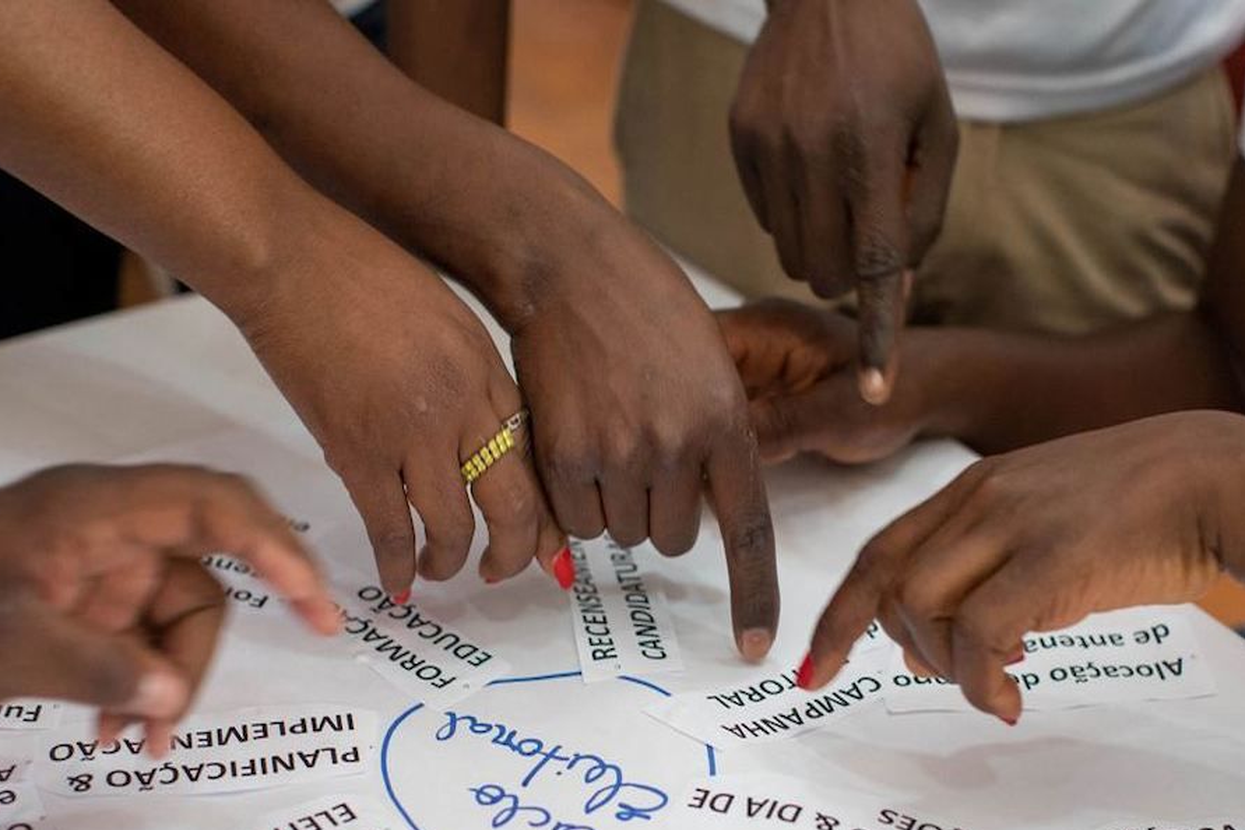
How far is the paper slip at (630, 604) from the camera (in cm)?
91.7
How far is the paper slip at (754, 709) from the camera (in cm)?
84.6
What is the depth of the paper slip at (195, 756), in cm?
78.5
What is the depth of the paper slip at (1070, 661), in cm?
89.1
